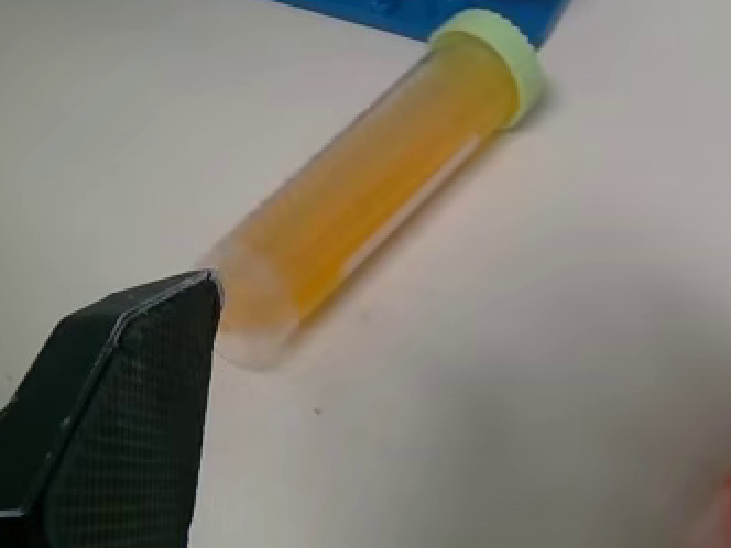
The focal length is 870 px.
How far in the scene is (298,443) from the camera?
0.19 meters

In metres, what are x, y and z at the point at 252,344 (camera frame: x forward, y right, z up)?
(0.204, -0.026, -0.016)

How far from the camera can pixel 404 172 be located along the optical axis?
0.22m

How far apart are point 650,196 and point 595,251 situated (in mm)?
25

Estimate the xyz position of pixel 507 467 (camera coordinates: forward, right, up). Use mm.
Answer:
(185, 31, -42)

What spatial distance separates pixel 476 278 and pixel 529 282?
0.51 inches

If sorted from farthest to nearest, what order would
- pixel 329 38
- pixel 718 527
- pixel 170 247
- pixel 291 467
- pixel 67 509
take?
pixel 329 38 → pixel 170 247 → pixel 291 467 → pixel 718 527 → pixel 67 509

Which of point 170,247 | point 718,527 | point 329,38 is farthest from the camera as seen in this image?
point 329,38

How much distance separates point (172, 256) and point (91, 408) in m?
0.16

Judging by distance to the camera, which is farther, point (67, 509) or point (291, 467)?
point (291, 467)

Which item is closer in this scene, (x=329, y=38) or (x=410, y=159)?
(x=410, y=159)

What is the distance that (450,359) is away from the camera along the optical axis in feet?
0.66

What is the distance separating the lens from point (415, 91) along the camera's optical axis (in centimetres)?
22.8

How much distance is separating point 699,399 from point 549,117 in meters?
0.10

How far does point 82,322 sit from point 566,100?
202mm

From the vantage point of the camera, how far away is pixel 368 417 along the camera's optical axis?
0.19 metres

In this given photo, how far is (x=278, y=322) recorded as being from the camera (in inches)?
7.90

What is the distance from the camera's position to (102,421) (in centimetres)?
7.2

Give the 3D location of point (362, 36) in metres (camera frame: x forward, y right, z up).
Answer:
(0.284, -0.001, 0.077)

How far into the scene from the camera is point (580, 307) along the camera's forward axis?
208 mm

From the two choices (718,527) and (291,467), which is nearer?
(718,527)

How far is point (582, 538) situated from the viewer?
174 mm

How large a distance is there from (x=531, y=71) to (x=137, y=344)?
178mm
